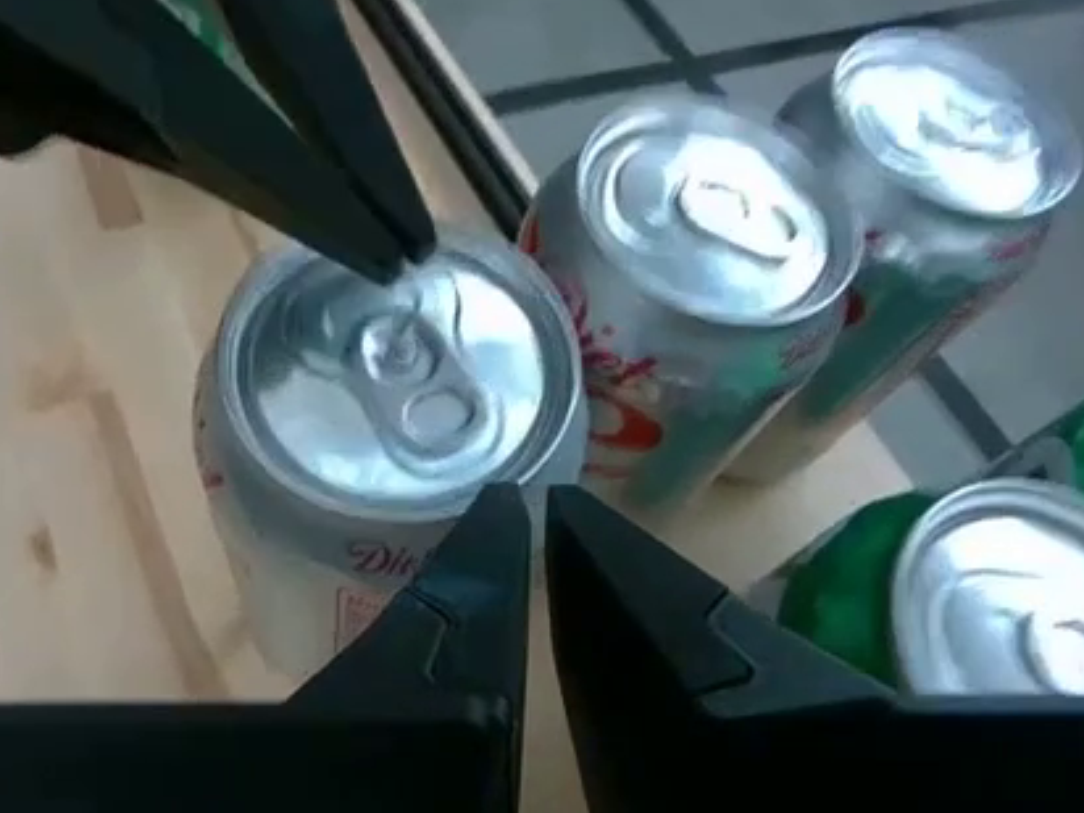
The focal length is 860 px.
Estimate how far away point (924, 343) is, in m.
0.194
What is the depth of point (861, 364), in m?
0.201
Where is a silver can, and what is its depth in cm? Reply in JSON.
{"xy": [393, 417], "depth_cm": 12.3}
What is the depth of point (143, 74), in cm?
11.1
